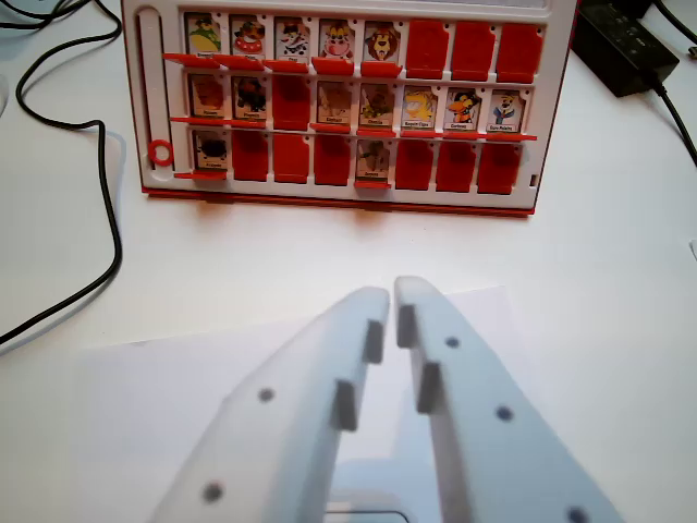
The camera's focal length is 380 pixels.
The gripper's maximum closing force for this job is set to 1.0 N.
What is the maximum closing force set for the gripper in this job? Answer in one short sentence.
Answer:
The maximum closing force is 1.0 N.
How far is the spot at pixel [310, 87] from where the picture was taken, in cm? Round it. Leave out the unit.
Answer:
27
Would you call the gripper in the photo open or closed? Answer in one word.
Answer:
Closed
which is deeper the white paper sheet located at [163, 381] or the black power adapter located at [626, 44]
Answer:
black power adapter
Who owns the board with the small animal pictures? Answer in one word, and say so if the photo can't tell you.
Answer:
Unknown
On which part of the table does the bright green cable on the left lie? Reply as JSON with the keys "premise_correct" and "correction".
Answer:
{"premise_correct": false, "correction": "The cable on the left is black, not bright green."}
